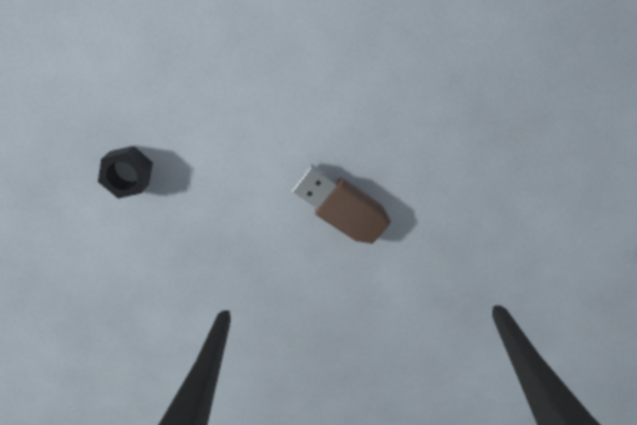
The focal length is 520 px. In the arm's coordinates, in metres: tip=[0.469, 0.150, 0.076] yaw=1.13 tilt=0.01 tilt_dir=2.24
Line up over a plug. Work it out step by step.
Plug: at (343, 206)
Going straight down, the gripper lands at: (348, 198)
Error right in the picture ≈ -0.002 m
Error up in the picture ≈ -0.003 m
Picture right, in the arm's axes = (cos(yaw), sin(yaw)) = (cos(1.13), sin(1.13)) = (0.427, 0.904)
Picture up, in the arm's axes = (-sin(yaw), cos(yaw)) = (-0.904, 0.427)
Move = error right · picture right + error up · picture up = -0.002 · (0.427, 0.904) + (-0.003) · (-0.904, 0.427) = (0.002, -0.003) m
New position = tip + move = (0.469, 0.150) + (0.002, -0.003) = (0.471, 0.147) m
Distance to move = √(0.002² + (-0.003)²) = 0.004 m
Already lined up (within 0.02 m)? 0.004 < 0.02, so yes
